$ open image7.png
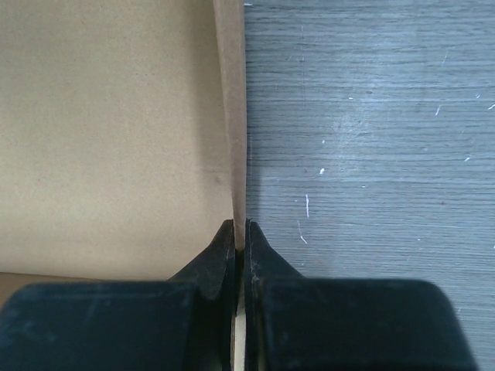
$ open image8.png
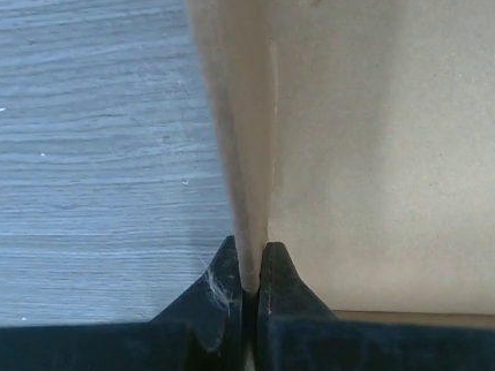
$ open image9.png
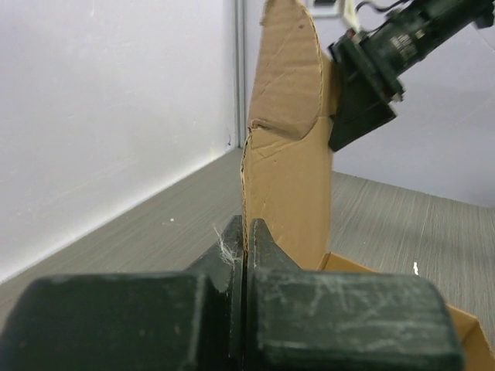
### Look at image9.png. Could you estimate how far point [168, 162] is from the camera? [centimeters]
75.8 centimetres

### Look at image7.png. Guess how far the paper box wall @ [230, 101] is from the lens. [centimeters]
13.7 centimetres

